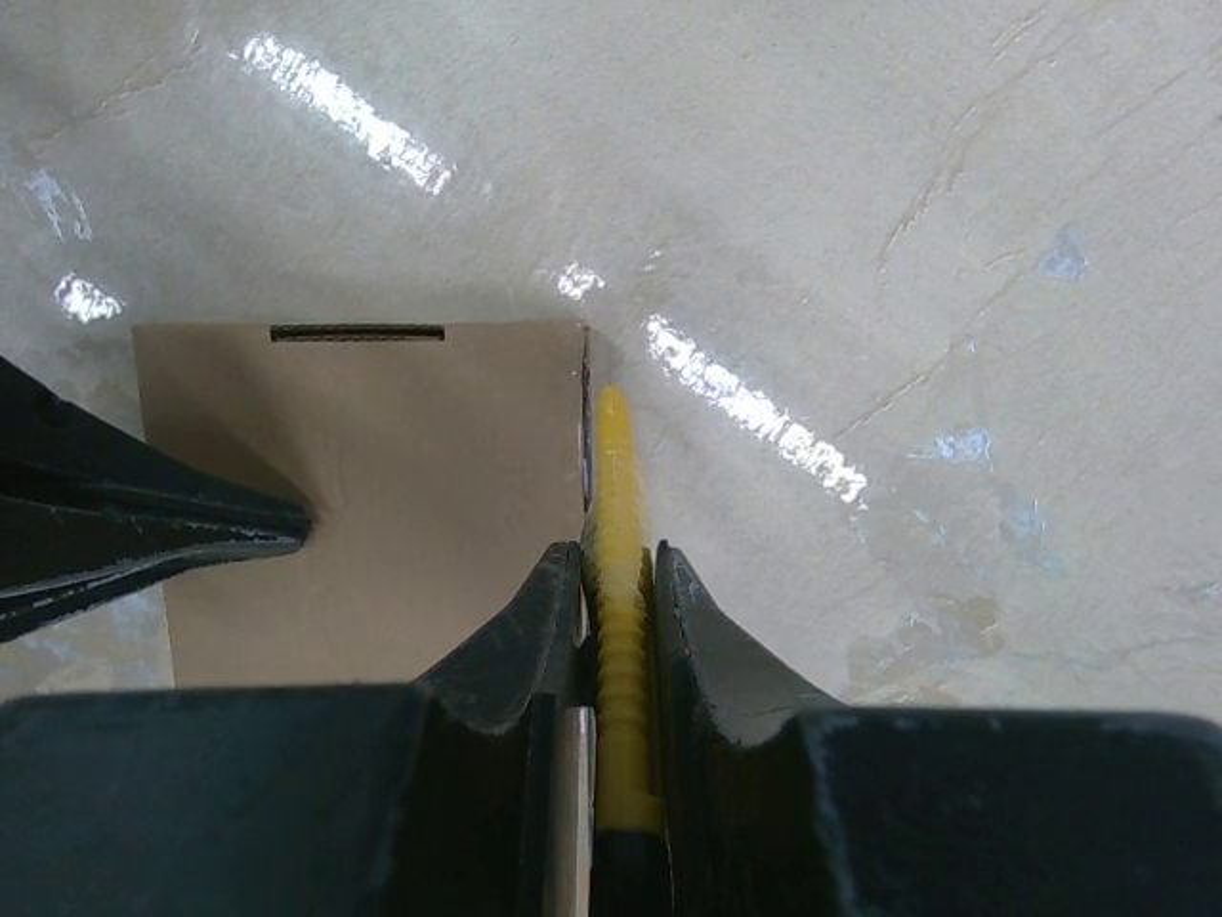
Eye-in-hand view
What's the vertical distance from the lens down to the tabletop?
25 cm
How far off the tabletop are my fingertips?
11 cm
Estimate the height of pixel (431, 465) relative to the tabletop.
3 cm
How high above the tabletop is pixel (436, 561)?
3 cm
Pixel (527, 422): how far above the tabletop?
3 cm
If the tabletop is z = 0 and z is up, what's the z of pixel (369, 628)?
3 cm
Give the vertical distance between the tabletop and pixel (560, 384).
3 cm
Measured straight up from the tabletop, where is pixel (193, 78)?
0 cm
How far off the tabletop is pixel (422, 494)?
3 cm
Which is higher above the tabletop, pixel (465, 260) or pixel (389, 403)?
Pixel (389, 403)
